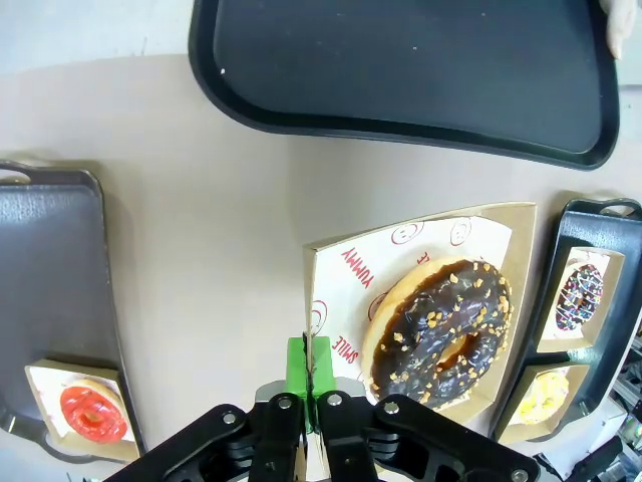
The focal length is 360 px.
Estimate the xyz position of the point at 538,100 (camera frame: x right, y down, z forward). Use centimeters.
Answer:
(24.4, -16.2, 33.4)

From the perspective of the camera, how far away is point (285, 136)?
315 mm

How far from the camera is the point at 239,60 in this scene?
0.288 m

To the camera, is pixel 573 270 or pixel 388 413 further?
pixel 573 270

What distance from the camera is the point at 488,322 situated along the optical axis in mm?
156

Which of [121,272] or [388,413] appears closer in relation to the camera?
[388,413]

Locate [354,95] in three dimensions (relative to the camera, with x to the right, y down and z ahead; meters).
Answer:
(0.031, -0.136, 0.311)

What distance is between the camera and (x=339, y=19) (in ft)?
0.944

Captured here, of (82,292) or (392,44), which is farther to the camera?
(82,292)

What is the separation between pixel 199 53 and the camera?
0.911ft

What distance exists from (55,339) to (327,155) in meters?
0.372

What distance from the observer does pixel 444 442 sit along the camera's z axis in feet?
0.274

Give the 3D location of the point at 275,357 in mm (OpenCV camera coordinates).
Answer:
(-49, 122, 382)

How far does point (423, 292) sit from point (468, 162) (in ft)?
0.823

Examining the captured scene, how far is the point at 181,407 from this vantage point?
1.276ft

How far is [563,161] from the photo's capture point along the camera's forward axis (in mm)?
352

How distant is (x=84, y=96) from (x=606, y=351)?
822 mm

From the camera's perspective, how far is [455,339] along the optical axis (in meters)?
0.155

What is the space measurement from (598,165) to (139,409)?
2.147 feet

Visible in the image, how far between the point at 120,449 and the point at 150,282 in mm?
250

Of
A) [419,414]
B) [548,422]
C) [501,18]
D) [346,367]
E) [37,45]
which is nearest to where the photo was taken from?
[419,414]

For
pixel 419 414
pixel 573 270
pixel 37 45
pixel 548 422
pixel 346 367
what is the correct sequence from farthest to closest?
pixel 548 422
pixel 573 270
pixel 37 45
pixel 346 367
pixel 419 414

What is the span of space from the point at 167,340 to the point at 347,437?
32.8 centimetres
